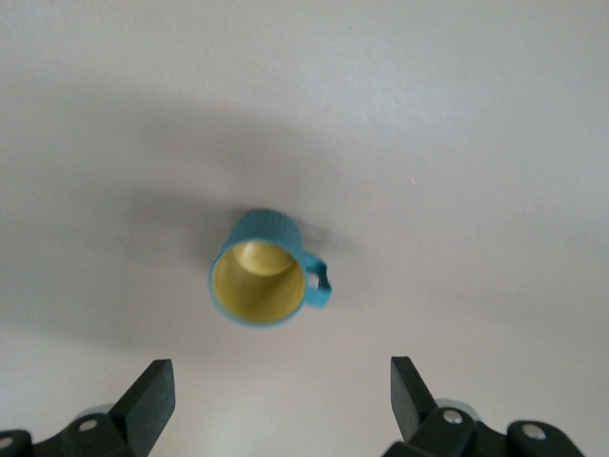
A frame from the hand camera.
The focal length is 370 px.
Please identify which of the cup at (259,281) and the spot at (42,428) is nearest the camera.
the cup at (259,281)
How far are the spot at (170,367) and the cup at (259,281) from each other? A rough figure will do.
0.24m
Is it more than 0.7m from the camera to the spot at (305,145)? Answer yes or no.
no
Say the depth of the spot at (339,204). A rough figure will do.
0.38m
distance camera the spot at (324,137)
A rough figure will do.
0.36m
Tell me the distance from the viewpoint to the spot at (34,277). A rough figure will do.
0.40m
